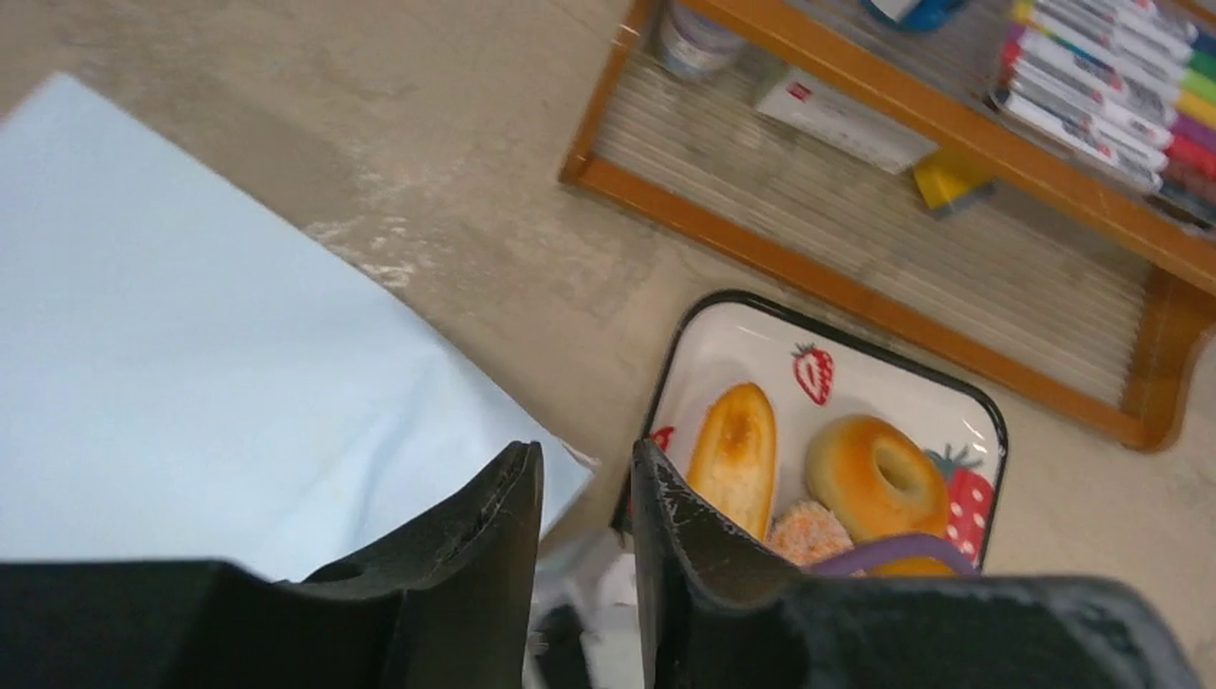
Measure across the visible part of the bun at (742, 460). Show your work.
Physical size ~ 5.1 cm
Opposite edges: (692, 454), (775, 464)
Apparent size = sqrt((775 - 692)**2 + (464 - 454)**2) = 84 px
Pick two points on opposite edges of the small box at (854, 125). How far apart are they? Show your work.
Physical size ~ 11.7 cm
Opposite edges: (763, 83), (922, 157)
Apparent size = sqrt((922 - 763)**2 + (157 - 83)**2) = 175 px
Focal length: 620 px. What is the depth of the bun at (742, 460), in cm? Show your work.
Distance = focal length * physical size / apparent size = 620 * 5.1 / 84 = 37.6 cm
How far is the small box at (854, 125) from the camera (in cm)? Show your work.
Distance = focal length * physical size / apparent size = 620 * 11.7 / 175 = 41.5 cm
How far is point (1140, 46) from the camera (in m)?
0.305
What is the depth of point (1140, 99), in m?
0.302
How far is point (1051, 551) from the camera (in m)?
0.461
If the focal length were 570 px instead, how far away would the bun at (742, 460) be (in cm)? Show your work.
Distance = focal length * physical size / apparent size = 570 * 5.1 / 84 = 34.6 cm
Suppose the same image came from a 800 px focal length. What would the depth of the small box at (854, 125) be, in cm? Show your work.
Distance = focal length * physical size / apparent size = 800 * 11.7 / 175 = 53.5 cm
